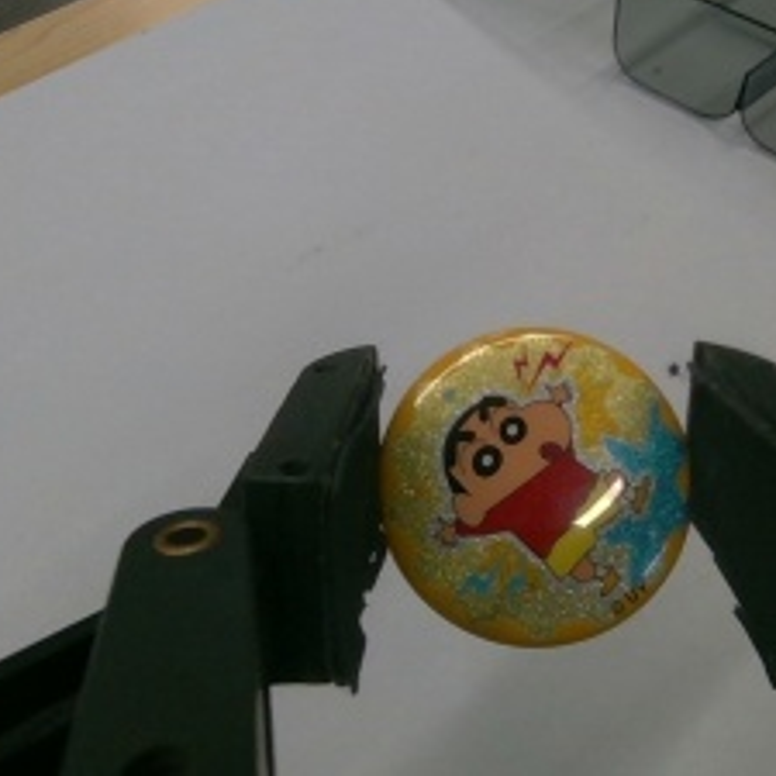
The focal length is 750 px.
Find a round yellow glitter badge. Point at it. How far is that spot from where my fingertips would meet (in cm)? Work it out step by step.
Where the fingertips would meet: at (523, 412), depth ≈ 11.4 cm
Round yellow glitter badge: at (532, 446), depth ≈ 9.0 cm
Ahead = object depth − fingertip depth = 9.0 − 11.4 = -2.4 cm
Right of the fingertips ≈ -0.1 cm
Down from the fingertips ≈ 0.3 cm
Straight-line distance = √(ahead² + right² + down²) = √((-2.4)² + (-0.1)² + 0.3²) = 2.4 cm
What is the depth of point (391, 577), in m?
0.189
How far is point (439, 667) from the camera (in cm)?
17.5
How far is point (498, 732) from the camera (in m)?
0.166
